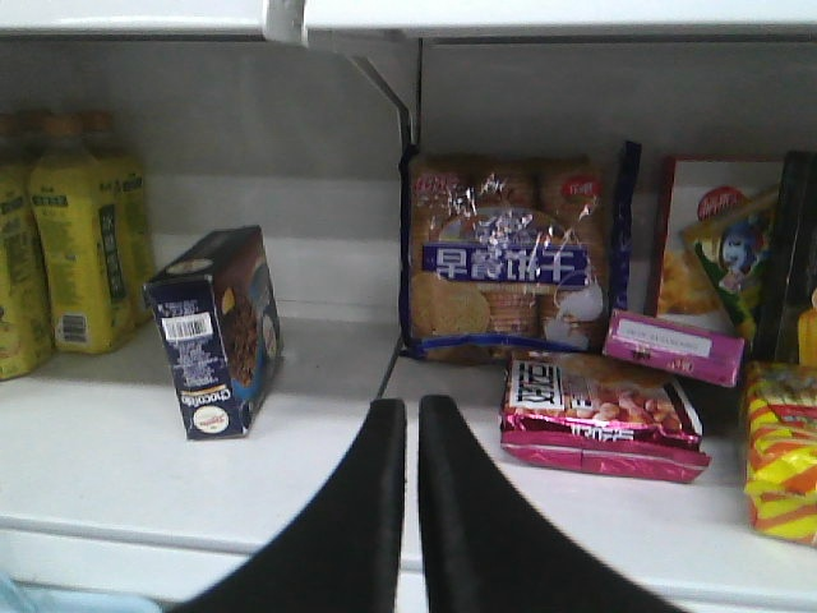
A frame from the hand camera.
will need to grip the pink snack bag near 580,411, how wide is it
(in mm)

116 mm.

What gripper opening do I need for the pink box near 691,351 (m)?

0.032 m.

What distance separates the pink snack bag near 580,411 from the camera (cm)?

39.1 cm.

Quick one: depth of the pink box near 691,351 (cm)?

42.2 cm.

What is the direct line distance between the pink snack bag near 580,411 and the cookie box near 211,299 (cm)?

24.5 cm.

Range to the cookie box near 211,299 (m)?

0.412 m.

